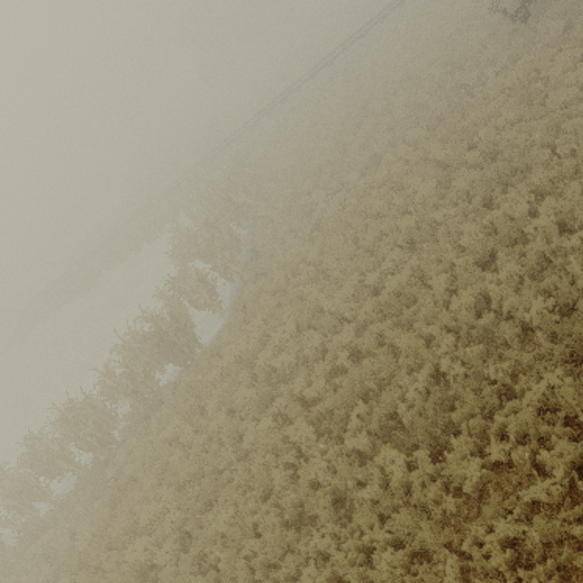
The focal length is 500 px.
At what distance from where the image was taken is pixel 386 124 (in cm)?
1987

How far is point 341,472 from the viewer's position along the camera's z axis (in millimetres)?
8879

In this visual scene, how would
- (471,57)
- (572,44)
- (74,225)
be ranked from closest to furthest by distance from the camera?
1. (572,44)
2. (471,57)
3. (74,225)

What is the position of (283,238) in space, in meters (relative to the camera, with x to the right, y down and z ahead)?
(-0.27, -1.89, 18.99)

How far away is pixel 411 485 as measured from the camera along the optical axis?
27.0ft

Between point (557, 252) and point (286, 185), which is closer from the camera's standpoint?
point (557, 252)

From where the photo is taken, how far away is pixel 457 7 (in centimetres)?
2363

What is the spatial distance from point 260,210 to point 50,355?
64.6 feet

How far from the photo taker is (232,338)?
16255mm

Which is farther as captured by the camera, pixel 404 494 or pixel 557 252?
pixel 557 252

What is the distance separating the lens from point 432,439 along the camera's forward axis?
8432mm

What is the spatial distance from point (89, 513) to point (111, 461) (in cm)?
178

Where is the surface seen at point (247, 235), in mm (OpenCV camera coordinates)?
(-1936, -2404, 22794)

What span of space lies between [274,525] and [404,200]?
939 cm

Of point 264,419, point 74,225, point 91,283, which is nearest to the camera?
point 264,419

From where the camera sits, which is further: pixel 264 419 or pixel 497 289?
pixel 264 419

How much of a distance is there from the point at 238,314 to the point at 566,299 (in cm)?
995

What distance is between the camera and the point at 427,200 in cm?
1401

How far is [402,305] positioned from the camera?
11.7 m

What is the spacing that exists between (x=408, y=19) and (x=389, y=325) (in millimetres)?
23085
